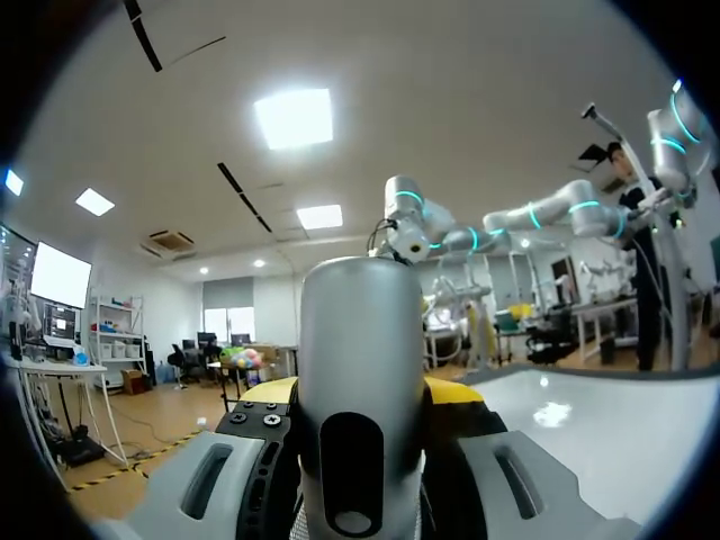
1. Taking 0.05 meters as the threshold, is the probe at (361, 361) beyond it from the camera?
yes
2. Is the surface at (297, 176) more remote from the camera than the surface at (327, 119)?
yes
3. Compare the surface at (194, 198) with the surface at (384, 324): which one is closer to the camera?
the surface at (384, 324)
